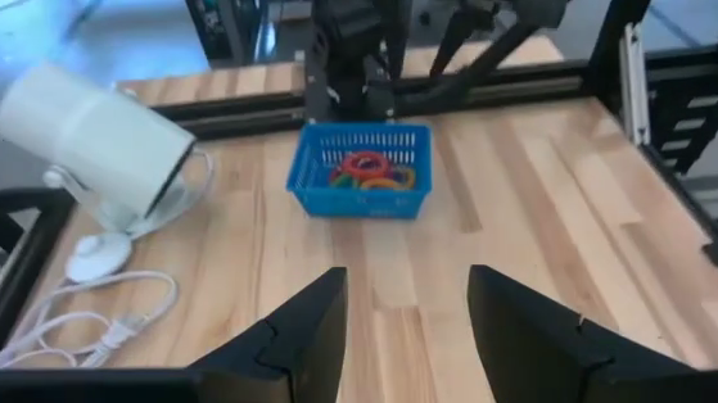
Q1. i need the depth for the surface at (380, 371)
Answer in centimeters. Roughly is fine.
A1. 36 cm, roughly.

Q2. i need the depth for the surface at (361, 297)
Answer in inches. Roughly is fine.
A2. The depth is 16 in.

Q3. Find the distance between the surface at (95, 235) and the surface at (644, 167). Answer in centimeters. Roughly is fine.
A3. Close to 64 cm.

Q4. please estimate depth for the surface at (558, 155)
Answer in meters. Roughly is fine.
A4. Its depth is about 0.52 m.

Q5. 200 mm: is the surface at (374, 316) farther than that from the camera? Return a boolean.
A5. true

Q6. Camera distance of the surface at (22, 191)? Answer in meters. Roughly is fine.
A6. The depth is 0.49 m.

